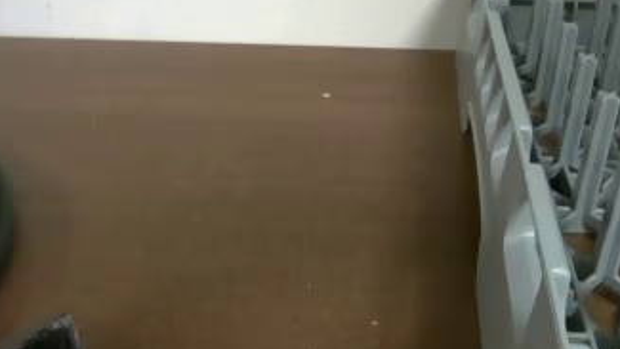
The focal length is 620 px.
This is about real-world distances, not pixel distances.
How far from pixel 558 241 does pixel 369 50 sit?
0.430 metres

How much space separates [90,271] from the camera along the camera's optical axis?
36.7cm

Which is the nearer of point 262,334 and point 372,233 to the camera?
point 262,334

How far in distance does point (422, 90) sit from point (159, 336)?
319 mm

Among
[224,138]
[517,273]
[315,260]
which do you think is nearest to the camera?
[517,273]

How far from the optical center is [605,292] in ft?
1.049

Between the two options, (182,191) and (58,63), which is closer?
(182,191)

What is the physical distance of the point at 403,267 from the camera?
0.356 meters

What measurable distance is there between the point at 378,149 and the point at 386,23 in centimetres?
19.2

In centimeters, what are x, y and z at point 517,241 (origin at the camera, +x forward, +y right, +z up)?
(25.0, 8.6, -2.7)

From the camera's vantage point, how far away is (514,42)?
53.9 cm

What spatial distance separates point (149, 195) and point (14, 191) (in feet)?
0.298

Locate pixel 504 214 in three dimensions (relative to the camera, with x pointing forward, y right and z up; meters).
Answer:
(0.281, 0.090, -0.018)

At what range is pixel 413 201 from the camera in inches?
16.07

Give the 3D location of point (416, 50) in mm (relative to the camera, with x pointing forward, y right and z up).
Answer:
(612, 109, 125)

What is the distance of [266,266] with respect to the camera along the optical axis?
362 millimetres

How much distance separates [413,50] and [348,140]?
0.185 metres

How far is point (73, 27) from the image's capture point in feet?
2.143

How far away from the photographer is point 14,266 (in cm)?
37.4

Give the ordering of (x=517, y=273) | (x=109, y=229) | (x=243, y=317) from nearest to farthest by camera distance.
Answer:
1. (x=517, y=273)
2. (x=243, y=317)
3. (x=109, y=229)

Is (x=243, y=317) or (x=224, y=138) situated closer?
(x=243, y=317)

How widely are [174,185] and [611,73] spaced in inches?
14.77

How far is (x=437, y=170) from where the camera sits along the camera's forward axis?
437mm
